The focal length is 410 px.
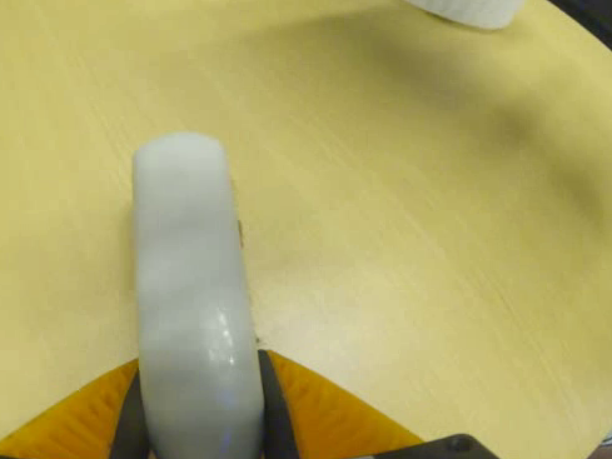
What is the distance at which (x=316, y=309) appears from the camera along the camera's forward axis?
7.58 inches

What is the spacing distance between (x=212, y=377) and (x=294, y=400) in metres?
0.027

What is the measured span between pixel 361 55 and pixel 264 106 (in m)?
0.107

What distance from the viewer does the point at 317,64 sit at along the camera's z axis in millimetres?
269

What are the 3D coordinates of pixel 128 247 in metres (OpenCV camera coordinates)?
(-0.086, 0.011, 0.182)

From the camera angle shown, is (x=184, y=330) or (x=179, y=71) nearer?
(x=184, y=330)

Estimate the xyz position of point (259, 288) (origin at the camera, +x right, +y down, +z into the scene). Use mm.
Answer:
(-21, 32, 190)

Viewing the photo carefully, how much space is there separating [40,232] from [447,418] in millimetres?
243

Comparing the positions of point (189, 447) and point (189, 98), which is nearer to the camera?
point (189, 447)

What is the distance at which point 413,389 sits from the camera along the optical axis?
0.187m

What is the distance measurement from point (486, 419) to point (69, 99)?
338 mm

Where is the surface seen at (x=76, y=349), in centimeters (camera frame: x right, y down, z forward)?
(-10.1, 6.7, 15.6)

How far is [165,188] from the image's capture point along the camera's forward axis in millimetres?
132

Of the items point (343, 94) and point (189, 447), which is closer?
point (189, 447)

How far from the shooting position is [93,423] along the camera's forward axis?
0.089 metres

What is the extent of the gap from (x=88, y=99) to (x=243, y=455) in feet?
0.781

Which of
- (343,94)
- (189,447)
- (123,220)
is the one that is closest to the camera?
(189,447)

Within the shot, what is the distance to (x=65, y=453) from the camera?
0.072 meters

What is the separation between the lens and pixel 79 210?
0.601 feet

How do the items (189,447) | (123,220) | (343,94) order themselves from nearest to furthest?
(189,447) → (123,220) → (343,94)

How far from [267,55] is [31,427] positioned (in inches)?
11.04

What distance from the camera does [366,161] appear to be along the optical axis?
0.781 ft

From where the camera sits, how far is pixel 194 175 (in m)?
0.136
